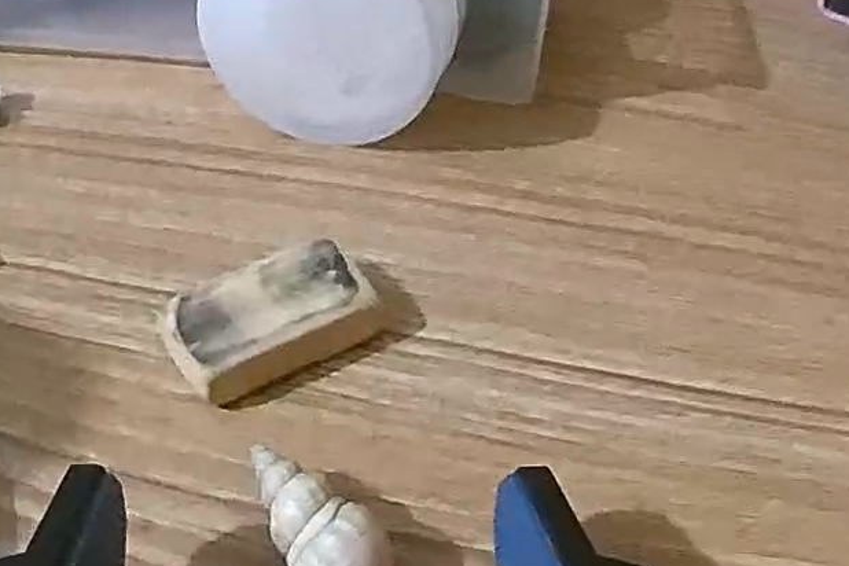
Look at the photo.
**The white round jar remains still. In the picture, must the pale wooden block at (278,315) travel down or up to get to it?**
up

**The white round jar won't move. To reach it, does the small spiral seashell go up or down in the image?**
up

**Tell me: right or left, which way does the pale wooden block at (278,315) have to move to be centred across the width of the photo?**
right

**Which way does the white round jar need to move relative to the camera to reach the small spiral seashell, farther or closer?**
closer

